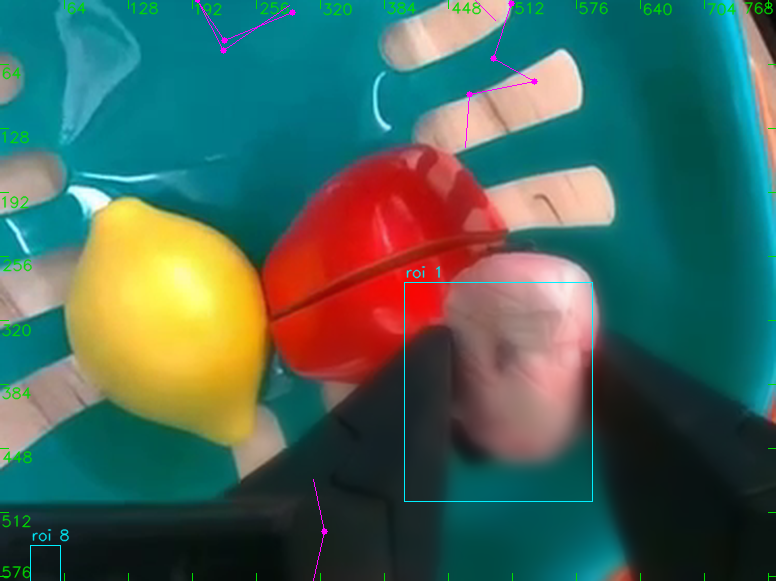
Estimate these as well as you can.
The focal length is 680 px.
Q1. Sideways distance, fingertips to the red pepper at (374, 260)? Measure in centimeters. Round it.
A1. left: 3 cm

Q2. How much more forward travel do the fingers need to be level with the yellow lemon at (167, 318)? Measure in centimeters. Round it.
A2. 4 cm

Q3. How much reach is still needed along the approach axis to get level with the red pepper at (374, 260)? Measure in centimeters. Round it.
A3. 4 cm

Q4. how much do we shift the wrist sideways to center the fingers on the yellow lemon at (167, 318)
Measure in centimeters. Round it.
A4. left: 8 cm

